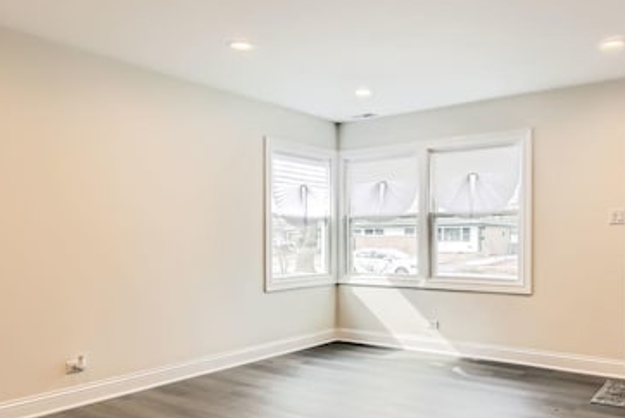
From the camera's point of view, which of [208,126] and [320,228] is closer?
[208,126]

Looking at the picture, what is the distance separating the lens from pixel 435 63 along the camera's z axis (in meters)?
4.17

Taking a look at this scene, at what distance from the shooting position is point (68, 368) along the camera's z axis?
4.03m

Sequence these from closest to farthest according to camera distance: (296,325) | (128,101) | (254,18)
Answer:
1. (254,18)
2. (128,101)
3. (296,325)

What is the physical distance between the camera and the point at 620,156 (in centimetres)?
444

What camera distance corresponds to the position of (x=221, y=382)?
14.9ft

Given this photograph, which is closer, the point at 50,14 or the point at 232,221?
the point at 50,14

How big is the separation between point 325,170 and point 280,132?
0.81 metres

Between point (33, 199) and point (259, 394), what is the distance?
2.03m

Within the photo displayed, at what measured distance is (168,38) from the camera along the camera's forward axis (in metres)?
3.87

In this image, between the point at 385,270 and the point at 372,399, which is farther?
the point at 385,270

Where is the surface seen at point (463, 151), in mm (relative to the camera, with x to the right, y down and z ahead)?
(1496, -566, 5451)

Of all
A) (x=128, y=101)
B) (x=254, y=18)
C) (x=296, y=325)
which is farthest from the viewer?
(x=296, y=325)

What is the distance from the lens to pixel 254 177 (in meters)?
5.38

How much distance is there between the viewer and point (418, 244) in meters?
5.68

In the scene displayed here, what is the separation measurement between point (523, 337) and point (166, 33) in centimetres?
379

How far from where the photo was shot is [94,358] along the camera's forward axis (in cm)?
418

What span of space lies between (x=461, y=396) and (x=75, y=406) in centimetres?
271

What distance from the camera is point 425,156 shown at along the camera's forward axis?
223 inches

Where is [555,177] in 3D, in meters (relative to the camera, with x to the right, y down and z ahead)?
(2.14, -0.28, 4.78)

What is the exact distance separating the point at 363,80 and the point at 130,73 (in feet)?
5.88

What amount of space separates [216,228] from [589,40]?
10.8ft

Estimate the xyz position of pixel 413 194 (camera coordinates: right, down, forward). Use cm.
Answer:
(106, -15, 579)
